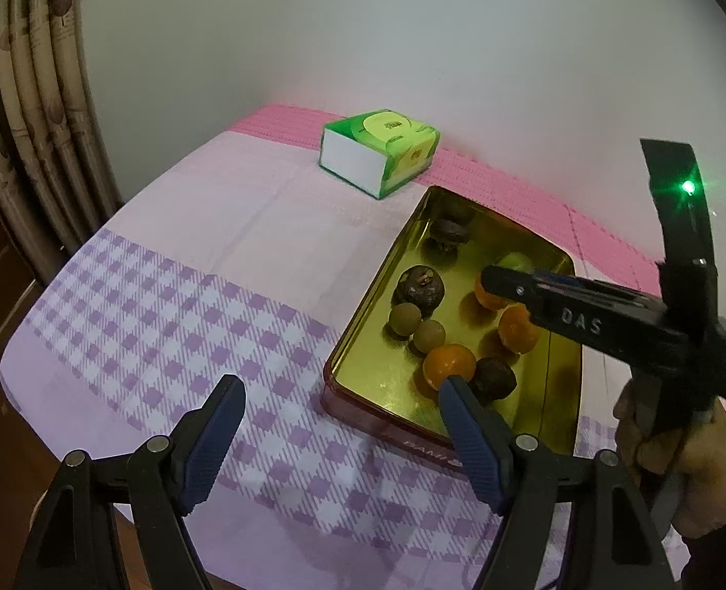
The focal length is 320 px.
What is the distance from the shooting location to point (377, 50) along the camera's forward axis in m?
0.382

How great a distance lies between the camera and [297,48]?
0.406 meters

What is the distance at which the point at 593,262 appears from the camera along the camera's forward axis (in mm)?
377

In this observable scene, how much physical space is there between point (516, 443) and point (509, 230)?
0.277m

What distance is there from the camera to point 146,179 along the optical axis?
73.9 centimetres

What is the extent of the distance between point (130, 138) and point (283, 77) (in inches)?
21.36

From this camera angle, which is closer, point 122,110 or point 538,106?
point 538,106

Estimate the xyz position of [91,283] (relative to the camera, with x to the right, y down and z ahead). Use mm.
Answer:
(-250, -11, 213)

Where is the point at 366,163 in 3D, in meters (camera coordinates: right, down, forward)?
(0.005, -0.144, 0.329)

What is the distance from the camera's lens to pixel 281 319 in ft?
0.762

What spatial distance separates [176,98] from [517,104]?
2.249 ft

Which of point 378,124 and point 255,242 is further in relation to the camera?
point 378,124

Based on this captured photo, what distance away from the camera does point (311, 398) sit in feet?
0.661

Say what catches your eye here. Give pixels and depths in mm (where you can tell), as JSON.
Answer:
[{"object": "green tissue pack", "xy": [379, 151], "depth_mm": 309}, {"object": "tomato", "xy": [514, 261]}, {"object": "curtain", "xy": [27, 117]}, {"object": "cloth", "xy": [150, 307], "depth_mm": 215}, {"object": "gold tin tray", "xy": [376, 337], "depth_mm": 239}]

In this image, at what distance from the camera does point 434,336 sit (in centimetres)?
22.5

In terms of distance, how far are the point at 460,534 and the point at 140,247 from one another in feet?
1.173

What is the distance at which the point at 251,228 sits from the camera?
28.7cm

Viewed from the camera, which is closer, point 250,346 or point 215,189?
point 250,346
